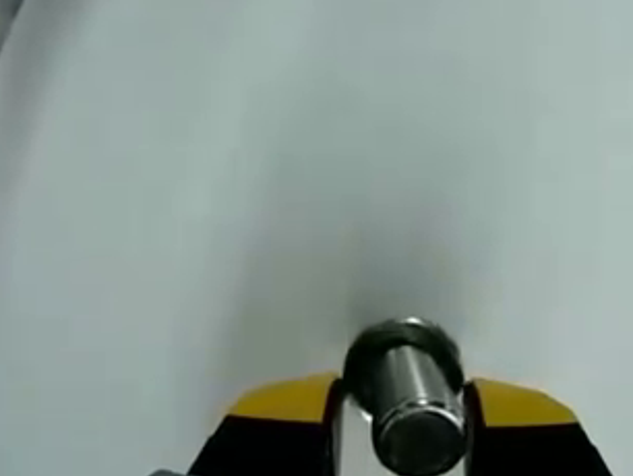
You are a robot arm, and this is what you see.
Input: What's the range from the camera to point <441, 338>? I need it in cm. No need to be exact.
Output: 13 cm
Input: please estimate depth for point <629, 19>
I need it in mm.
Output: 133 mm
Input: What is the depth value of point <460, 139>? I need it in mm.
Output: 142 mm
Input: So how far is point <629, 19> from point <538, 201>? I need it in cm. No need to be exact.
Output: 10 cm
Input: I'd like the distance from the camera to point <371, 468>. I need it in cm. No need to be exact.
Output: 14 cm
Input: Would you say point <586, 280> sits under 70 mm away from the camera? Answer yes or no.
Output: No
